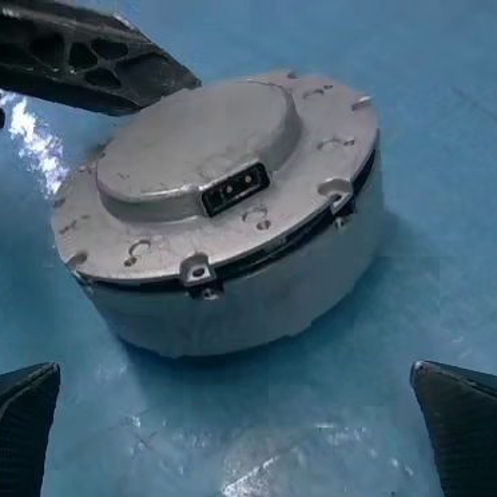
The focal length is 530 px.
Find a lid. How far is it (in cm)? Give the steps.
Pixel: (203, 146)
Edges: (53, 227), (376, 119)
Size in the image = sqrt((376 - 53)^2 + (227 - 119)^2) = 341 px
Physical size: about 8.2 cm
Depth = focal length * physical size / size in the image = 530 * 8.2 / 341 = 12.7 cm
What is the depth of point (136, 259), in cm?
11.6
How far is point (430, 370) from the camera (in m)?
0.094
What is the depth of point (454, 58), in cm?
18.9
